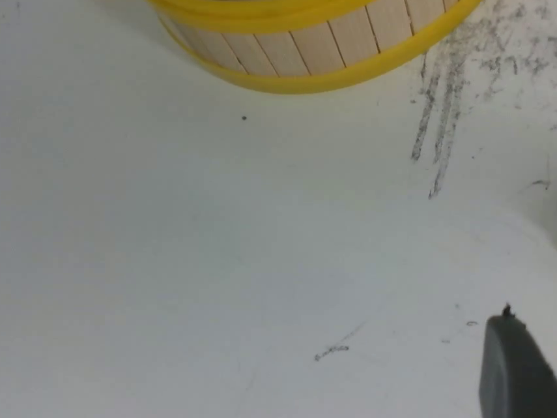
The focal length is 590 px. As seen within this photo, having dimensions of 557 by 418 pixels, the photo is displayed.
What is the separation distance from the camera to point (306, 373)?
0.874ft

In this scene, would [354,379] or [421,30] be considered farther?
[421,30]

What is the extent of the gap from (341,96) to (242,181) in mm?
70

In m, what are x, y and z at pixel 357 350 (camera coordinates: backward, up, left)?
(-0.262, -0.063, -0.036)

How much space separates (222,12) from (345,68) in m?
0.07

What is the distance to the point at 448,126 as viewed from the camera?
286 mm

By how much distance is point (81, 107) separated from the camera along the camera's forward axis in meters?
0.38

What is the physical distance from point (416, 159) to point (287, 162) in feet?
0.22

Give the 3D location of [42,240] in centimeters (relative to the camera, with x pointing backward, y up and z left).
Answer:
(-35.2, -1.8, 13.6)

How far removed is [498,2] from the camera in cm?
30.2

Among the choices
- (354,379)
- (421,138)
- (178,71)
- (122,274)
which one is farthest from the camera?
(178,71)

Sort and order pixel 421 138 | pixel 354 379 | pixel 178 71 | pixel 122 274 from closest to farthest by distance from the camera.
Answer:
pixel 354 379, pixel 421 138, pixel 122 274, pixel 178 71

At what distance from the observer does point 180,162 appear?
13.28 inches

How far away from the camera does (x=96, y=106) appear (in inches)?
14.85

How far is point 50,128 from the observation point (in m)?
0.39

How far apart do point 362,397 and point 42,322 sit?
18.3 cm

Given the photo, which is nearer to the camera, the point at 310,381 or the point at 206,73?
the point at 310,381

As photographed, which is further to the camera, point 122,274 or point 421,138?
point 122,274

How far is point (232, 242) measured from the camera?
305 millimetres

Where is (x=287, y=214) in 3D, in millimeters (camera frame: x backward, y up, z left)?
(-300, -3, -5)

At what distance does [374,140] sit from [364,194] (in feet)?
0.10

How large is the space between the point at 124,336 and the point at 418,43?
8.36 inches

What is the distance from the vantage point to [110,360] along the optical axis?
1.005ft
